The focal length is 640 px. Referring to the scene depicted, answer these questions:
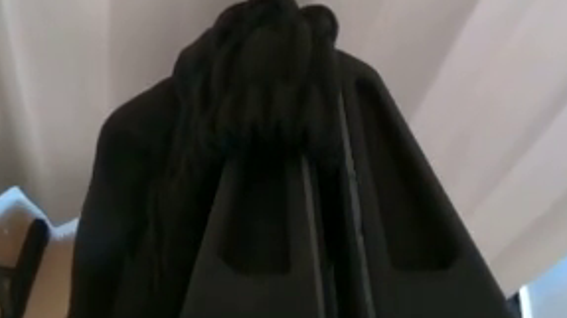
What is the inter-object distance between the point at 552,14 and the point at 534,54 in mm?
71

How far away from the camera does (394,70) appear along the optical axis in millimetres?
865

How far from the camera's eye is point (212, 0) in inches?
30.98

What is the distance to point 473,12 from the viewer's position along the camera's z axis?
0.770 meters

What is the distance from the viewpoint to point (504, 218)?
3.861 feet

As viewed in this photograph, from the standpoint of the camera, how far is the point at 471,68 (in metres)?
0.852

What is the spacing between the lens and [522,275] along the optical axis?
1335 millimetres

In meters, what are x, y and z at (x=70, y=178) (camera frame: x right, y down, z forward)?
(-0.406, 0.036, 1.220)

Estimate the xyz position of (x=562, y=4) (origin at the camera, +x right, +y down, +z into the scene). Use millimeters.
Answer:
(323, -180, 742)

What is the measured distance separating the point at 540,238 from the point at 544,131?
346mm

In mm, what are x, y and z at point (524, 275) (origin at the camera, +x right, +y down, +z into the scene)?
(483, 231, 1332)

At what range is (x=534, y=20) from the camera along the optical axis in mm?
769

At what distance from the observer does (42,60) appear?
919 millimetres

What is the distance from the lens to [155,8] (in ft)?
2.660
